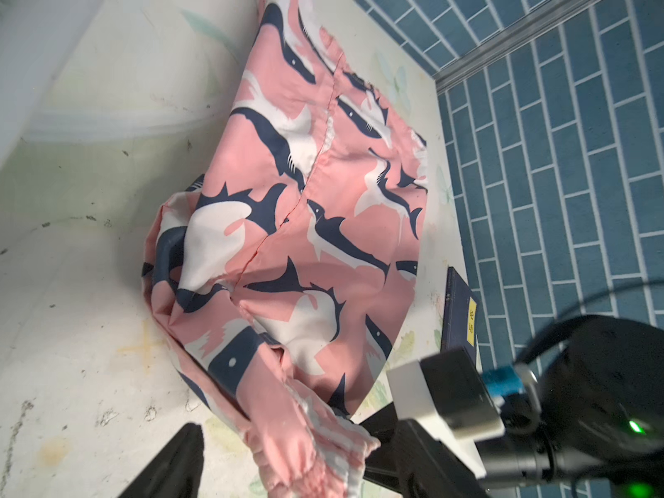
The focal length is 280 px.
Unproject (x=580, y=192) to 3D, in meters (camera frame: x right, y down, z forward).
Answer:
(0.473, -0.100, 0.594)

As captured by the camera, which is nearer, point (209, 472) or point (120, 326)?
point (120, 326)

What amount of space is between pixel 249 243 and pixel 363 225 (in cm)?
15.3

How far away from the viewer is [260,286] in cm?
20.0

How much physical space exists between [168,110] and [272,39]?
0.325 ft

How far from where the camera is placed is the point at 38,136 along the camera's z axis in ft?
0.458

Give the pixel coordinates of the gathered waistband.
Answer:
[298,447]

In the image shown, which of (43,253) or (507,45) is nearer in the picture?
(43,253)

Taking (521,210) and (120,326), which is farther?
(521,210)

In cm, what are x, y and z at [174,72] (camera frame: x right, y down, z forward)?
(-12.0, -12.6, 20.4)

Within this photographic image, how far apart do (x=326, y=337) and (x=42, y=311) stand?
17.9 centimetres

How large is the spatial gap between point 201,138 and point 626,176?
71.2 cm

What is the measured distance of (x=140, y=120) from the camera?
18.1 cm

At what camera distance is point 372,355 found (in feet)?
0.884

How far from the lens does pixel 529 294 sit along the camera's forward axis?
657 millimetres

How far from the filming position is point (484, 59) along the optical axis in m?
0.653

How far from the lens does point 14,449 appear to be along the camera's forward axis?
4.57 inches

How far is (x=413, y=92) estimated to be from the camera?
1.818 feet
